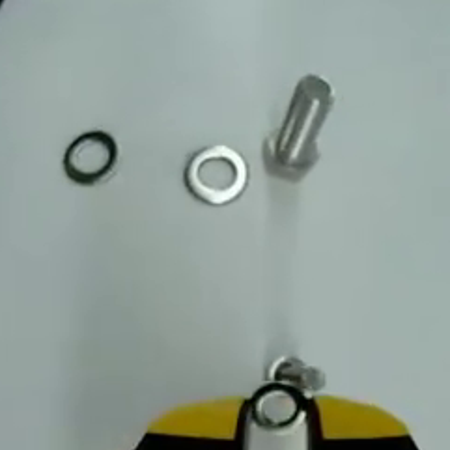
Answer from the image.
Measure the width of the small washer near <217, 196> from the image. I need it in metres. 0.035
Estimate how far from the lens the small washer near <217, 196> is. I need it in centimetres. 21.8
